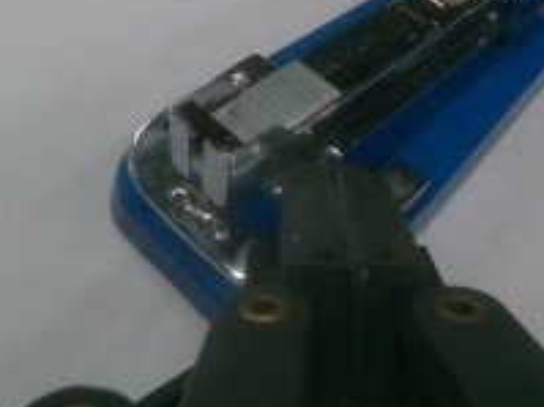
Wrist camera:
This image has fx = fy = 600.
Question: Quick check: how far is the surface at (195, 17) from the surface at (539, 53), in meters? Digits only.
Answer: 0.10

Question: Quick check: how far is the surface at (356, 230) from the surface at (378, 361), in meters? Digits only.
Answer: 0.02

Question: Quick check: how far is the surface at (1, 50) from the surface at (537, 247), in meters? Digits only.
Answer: 0.15

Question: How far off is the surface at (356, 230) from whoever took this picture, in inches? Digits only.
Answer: 3

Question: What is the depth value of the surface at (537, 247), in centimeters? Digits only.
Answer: 14

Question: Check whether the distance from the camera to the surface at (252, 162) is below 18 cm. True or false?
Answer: True.

